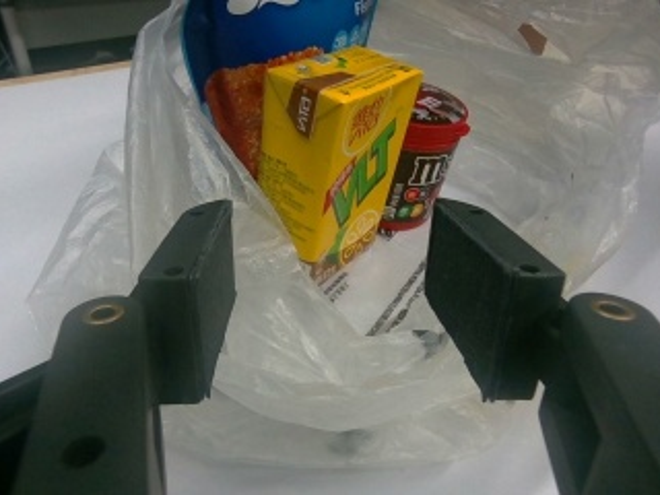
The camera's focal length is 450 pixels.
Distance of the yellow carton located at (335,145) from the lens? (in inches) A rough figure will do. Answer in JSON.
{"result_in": 7}
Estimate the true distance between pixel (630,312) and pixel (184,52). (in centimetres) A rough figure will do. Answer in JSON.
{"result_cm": 18}
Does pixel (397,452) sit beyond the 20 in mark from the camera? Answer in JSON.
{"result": false}
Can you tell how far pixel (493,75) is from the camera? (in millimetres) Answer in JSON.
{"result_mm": 319}
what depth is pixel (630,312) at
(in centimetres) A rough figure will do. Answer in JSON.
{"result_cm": 7}
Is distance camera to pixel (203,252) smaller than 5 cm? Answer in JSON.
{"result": false}
